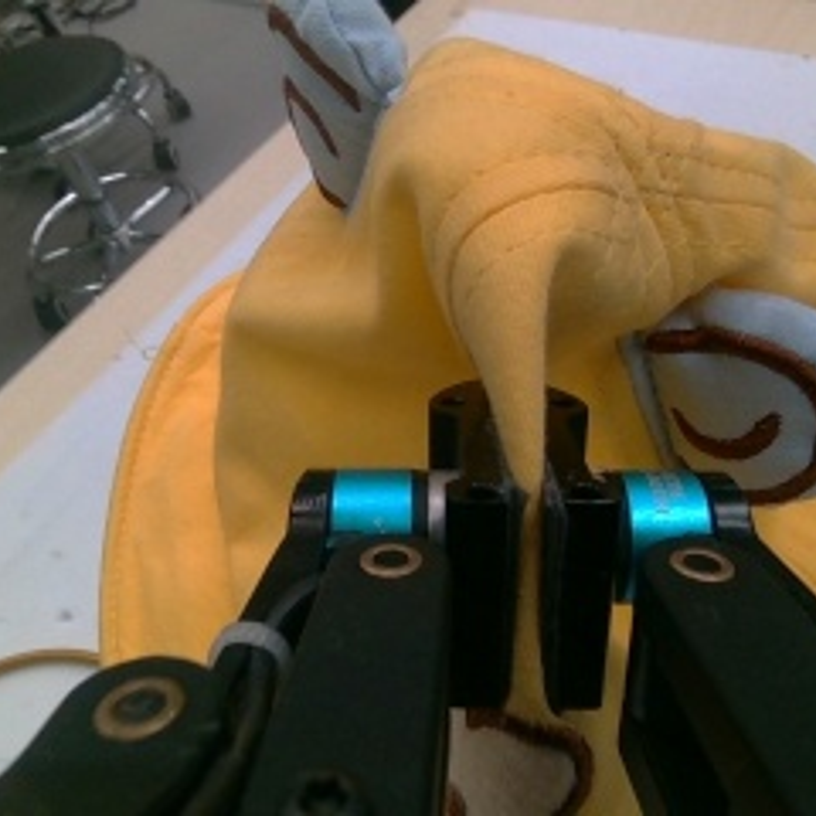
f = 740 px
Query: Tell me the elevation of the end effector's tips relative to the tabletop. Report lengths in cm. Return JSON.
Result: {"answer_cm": 18.9}
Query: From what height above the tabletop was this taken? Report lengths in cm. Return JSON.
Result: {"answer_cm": 28.3}
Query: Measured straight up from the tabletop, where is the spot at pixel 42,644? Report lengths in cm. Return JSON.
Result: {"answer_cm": 0.0}
